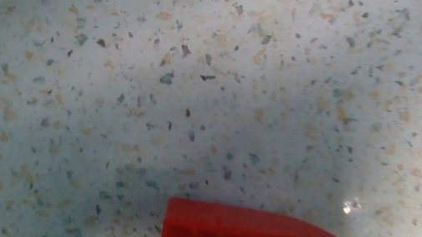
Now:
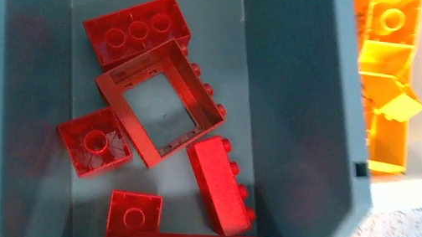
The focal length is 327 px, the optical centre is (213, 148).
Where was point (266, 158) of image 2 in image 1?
out of view
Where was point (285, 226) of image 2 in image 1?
out of view
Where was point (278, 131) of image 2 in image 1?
out of view
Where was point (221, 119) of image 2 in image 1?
out of view
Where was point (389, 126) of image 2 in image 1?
out of view
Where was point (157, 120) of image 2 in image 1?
out of view
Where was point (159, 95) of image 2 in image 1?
out of view
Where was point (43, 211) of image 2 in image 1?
out of view
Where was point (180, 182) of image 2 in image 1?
out of view
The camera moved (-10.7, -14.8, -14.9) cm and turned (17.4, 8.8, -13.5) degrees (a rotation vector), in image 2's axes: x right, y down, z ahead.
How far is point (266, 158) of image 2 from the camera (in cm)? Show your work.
Match in image 1: out of view, so can't triangulate
Depth ≈ 22.1 cm
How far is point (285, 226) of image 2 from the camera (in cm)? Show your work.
Match in image 1: out of view, so can't triangulate
Depth ≈ 19.8 cm
